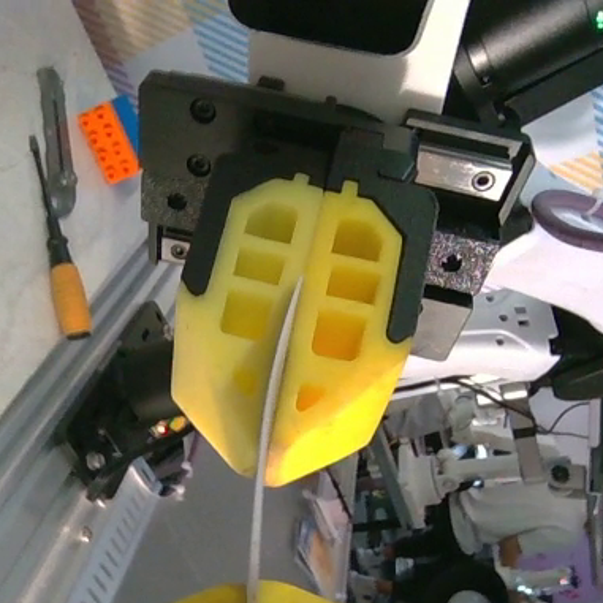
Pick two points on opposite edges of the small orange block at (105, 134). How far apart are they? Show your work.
Actual span ≈ 6.4 cm
Opposite edges: (92, 108), (126, 177)
Apparent span = √((126 - 92)² + (177 - 108)²) = 77 px
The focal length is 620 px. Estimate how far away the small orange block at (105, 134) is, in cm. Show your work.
Depth = focal length × actual span / apparent span = 620 × 6.4 / 77 = 51.5 cm
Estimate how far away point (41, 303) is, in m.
0.45
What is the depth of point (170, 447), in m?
0.53
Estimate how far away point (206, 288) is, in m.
0.13
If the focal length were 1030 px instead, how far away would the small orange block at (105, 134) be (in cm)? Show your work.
Depth = focal length × actual span / apparent span = 1030 × 6.4 / 77 = 85.6 cm
